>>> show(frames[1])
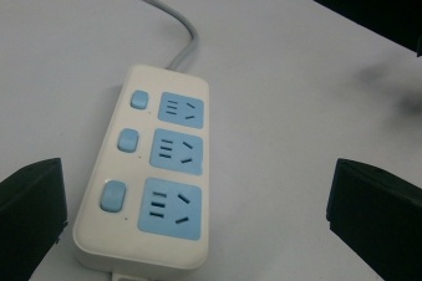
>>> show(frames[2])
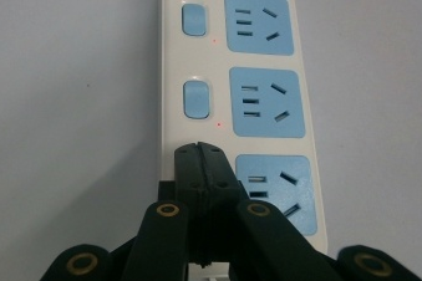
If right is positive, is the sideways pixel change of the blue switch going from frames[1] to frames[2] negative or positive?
positive
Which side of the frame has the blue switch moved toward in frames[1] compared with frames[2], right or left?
left
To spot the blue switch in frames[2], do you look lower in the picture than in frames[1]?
no
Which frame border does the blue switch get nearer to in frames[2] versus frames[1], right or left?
right
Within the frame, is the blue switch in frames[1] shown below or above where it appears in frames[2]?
below
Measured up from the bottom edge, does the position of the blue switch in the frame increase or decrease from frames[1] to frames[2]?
increase
